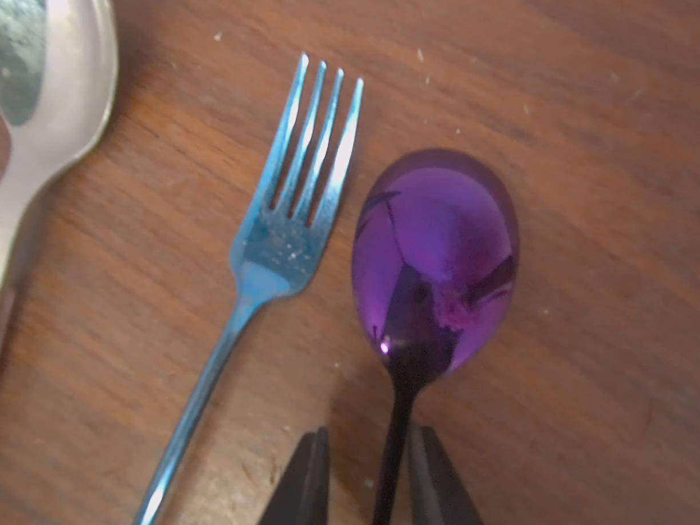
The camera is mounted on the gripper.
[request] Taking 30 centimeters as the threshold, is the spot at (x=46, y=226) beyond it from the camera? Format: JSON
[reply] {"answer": false}
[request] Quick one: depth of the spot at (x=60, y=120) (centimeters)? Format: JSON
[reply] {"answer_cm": 10.2}
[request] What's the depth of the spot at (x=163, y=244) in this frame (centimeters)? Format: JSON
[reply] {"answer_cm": 11.0}
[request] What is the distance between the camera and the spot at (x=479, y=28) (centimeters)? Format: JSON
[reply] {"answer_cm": 10.1}
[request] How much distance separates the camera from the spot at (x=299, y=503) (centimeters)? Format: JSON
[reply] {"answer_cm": 7.6}
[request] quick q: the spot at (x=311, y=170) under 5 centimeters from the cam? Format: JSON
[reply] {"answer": false}
